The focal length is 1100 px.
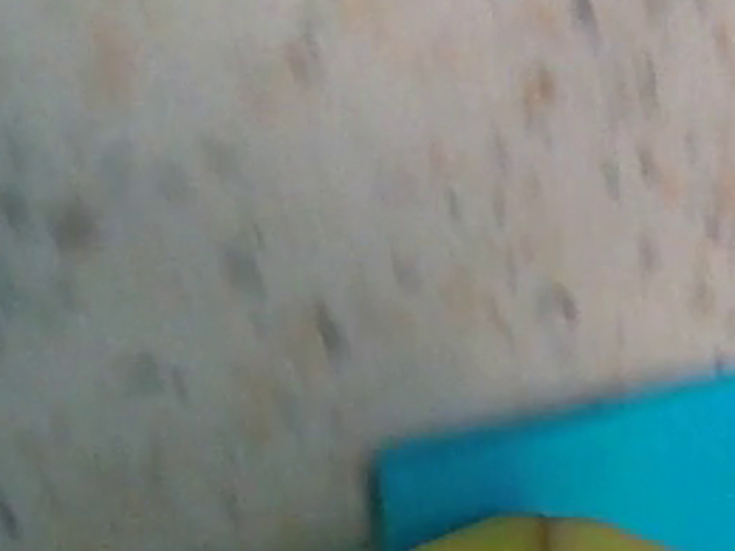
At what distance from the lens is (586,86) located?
9.8cm

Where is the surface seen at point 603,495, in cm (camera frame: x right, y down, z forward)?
(2.2, 2.0, 10.2)

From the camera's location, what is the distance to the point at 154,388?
0.09 m

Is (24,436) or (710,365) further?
(710,365)

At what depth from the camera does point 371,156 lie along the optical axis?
0.296 ft

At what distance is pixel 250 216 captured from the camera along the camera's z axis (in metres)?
0.09

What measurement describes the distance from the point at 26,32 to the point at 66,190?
11mm

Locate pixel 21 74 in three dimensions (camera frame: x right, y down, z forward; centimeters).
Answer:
(-2.3, -1.4, 7.9)

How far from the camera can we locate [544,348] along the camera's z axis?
9.9 cm

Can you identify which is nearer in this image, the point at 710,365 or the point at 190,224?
the point at 190,224

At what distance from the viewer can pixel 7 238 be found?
79 mm

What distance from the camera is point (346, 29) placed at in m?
0.09

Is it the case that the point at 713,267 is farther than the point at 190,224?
Yes

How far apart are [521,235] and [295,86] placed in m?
0.02

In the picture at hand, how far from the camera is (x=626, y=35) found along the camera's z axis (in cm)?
10.0

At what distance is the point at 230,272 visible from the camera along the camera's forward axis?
8.6cm

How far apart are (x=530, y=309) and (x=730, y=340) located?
2.5 cm

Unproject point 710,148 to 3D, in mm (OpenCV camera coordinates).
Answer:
(34, -12, 105)

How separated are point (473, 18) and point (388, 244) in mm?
21

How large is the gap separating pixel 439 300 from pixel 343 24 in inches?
0.96
